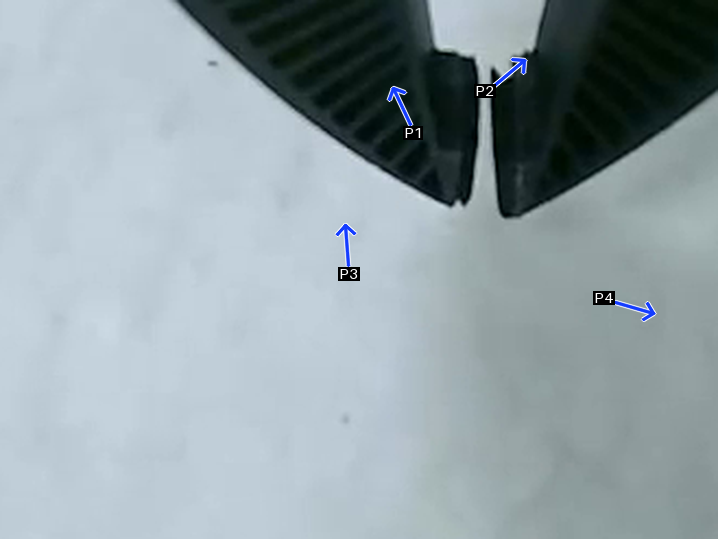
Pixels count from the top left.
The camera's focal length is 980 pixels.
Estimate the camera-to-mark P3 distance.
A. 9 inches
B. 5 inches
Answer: B
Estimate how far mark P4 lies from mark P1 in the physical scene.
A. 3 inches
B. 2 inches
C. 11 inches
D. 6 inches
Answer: B
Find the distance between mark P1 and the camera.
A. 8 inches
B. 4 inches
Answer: B
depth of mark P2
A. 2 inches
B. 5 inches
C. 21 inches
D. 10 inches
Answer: B
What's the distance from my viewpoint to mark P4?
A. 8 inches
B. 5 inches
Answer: B
